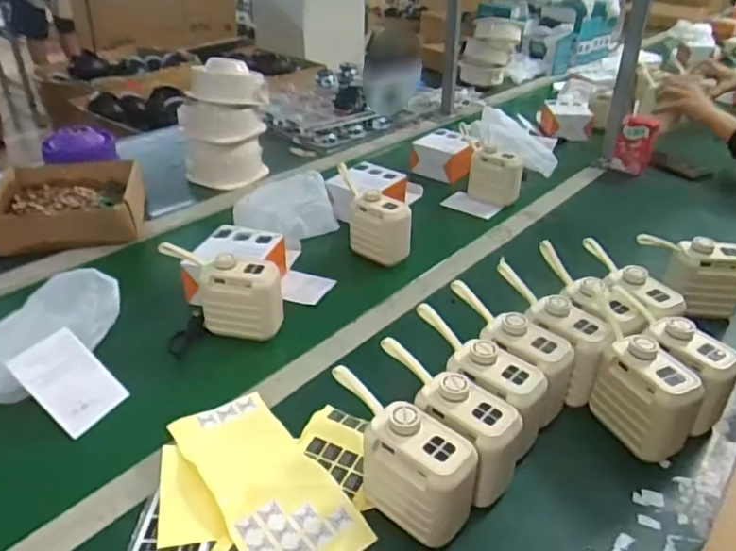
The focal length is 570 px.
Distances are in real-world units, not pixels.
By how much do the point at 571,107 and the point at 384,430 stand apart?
3.843ft

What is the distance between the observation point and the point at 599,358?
0.552 m

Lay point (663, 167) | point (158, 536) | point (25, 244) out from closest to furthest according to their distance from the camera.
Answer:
point (158, 536) < point (25, 244) < point (663, 167)

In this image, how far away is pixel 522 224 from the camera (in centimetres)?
95.5

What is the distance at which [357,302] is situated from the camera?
78.8 cm

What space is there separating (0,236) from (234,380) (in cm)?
43.2

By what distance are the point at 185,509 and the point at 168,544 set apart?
30mm

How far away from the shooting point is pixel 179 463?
52.0cm

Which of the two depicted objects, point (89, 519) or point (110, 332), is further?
point (110, 332)

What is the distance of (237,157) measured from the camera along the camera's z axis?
3.588ft

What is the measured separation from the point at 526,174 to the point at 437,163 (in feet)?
0.648

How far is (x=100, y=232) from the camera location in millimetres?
874

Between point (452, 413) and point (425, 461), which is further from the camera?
point (452, 413)

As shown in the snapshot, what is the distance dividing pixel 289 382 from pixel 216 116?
59.9cm

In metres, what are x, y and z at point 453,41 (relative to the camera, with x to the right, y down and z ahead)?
(0.207, -0.570, 1.381)

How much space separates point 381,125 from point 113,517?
1094 millimetres

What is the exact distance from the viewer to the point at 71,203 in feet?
3.103

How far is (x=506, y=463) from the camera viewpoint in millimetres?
486

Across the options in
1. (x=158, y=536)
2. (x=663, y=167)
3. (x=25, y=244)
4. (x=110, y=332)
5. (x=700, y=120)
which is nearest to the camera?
(x=158, y=536)

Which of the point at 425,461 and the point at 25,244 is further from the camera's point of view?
the point at 25,244

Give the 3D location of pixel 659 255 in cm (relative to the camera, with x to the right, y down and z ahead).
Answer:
(40.4, -2.8, 77.4)

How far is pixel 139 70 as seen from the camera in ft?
6.994

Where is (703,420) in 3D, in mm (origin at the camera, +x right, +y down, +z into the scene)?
(326, 141, 541)
